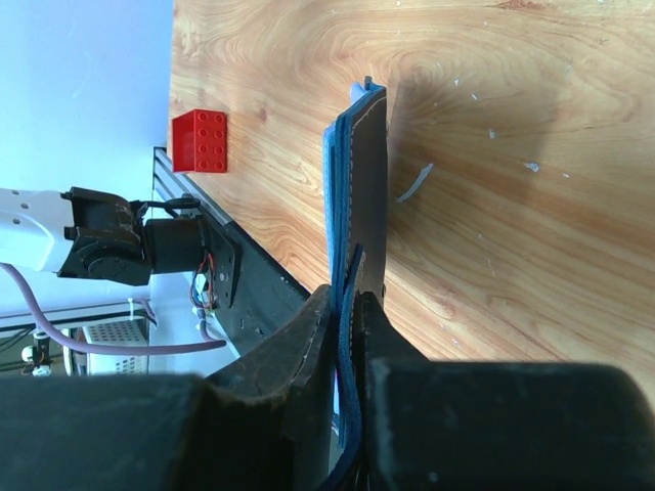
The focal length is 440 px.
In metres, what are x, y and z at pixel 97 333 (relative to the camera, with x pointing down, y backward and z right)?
(0.157, -0.814, -0.406)

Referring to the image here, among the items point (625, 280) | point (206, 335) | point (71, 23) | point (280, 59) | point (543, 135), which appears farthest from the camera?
point (71, 23)

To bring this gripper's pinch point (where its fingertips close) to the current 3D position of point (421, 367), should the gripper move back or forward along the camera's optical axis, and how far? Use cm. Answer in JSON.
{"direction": "back", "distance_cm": 11.5}

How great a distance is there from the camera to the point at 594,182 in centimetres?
15.5

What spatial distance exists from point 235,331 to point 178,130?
0.794 feet

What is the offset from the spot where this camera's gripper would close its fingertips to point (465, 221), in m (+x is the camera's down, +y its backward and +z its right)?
(-0.029, -0.059, 0.060)

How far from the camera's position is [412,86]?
233 mm

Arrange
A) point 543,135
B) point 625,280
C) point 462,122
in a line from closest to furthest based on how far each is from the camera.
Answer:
point 625,280 → point 543,135 → point 462,122

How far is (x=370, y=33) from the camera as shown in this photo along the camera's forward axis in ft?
0.86

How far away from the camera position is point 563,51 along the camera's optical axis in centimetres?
16.2

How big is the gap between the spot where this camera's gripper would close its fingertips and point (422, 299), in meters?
0.10

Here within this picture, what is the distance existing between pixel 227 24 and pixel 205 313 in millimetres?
327

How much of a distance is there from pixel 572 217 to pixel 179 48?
59.8 centimetres

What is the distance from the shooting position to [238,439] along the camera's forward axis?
45 mm

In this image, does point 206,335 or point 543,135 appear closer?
point 543,135

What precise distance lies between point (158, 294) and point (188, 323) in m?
0.18

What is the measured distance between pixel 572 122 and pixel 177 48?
593 mm

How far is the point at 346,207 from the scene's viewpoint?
113mm

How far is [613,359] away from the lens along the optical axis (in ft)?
0.50

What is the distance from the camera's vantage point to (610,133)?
14.9 cm

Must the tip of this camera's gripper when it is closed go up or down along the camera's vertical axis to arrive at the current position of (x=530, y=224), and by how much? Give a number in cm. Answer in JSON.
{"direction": "up", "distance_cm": 2.6}

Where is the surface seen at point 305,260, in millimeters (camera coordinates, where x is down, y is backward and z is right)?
(11, -344, -16)

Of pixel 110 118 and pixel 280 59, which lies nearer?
pixel 280 59

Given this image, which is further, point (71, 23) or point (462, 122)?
point (71, 23)

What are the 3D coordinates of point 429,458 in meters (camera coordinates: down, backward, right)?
(0.015, -0.030, 0.007)

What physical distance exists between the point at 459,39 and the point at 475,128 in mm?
45

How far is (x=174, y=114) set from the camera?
2.139 feet
